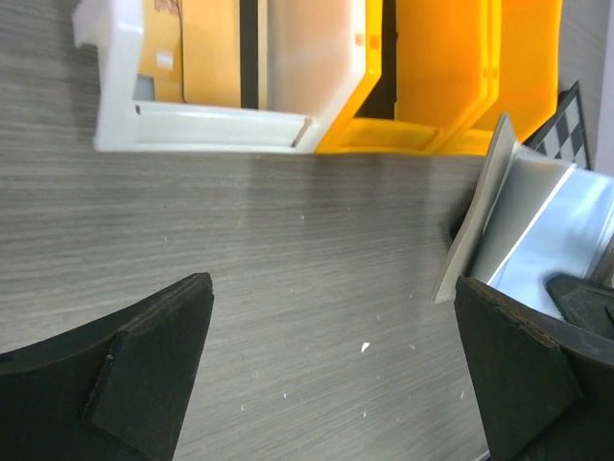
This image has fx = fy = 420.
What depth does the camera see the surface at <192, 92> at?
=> 237 millimetres
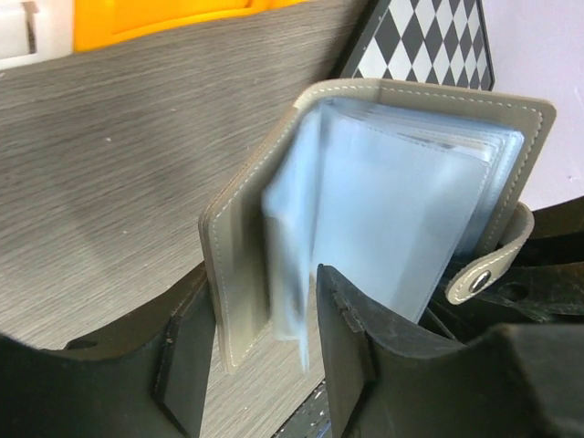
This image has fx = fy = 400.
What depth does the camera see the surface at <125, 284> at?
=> 229 millimetres
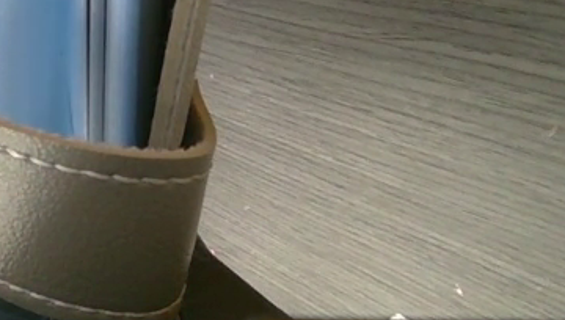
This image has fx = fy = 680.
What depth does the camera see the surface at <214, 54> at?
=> 225 millimetres
